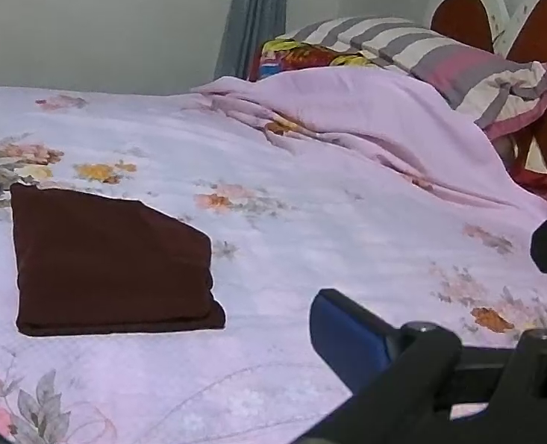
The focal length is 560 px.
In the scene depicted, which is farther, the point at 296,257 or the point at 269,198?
the point at 269,198

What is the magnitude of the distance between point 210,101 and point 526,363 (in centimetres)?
140.8

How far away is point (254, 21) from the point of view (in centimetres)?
212.2

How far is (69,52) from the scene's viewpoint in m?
1.962

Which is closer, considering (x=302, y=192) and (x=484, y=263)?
(x=484, y=263)

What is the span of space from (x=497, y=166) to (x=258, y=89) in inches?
23.68

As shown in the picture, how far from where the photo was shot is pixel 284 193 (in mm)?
942

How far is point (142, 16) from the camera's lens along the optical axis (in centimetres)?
203.8

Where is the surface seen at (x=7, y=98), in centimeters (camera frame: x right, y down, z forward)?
(-62.7, -28.9, 118.6)

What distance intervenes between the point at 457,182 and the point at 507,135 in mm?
312

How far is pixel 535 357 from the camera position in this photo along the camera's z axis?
8.9cm

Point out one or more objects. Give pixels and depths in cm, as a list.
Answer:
- pink flowered bedspread [316,180]: 103.7 cm
- small dark brown cloth [111,274]: 59.4 cm

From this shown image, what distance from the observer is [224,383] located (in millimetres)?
467

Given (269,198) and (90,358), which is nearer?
(90,358)

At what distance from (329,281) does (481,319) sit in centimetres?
21.3

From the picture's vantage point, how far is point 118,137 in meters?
1.052

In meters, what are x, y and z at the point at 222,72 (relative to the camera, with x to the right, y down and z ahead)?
(-0.205, -0.618, 2.232)

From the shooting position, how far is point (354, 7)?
87.98 inches
